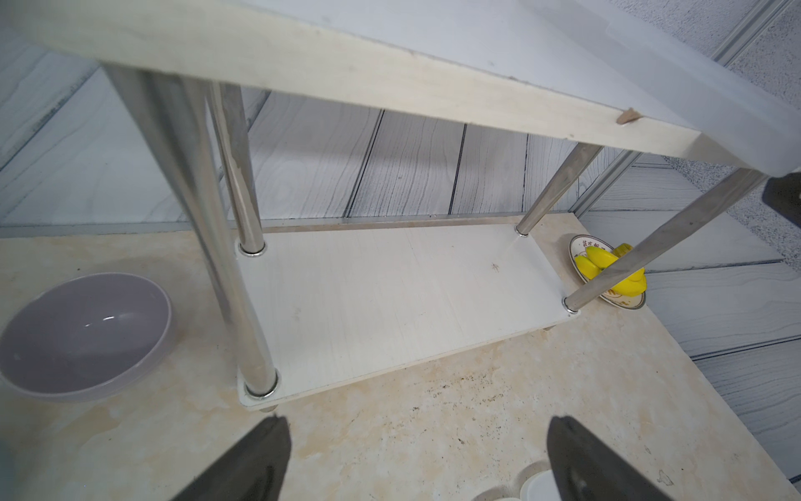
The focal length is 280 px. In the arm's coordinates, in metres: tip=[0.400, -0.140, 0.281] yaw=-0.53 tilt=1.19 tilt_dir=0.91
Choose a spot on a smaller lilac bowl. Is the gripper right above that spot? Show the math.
Smaller lilac bowl: at (90, 336)
Spot straight below the gripper: (330, 488)
Gap right in the image ≈ -0.255 m
Gap up in the image ≈ 0.107 m
Image right, in the arm's axes = (cos(yaw), sin(yaw)) = (cos(-0.53), sin(-0.53)) = (0.863, -0.506)
Image up, in the arm's axes = (-sin(yaw), cos(yaw)) = (0.506, 0.863)
Move = gap right * image right + gap up * image up = -0.255 * (0.863, -0.506) + 0.107 * (0.506, 0.863) = (-0.166, 0.221) m
Target = tip + move = (0.400, -0.140) + (-0.166, 0.221) = (0.234, 0.081) m
Length of the move = sqrt((-0.166)^2 + 0.221^2) = 0.276 m
Lined up (within 0.02 m)? 0.276 >= 0.02, so no
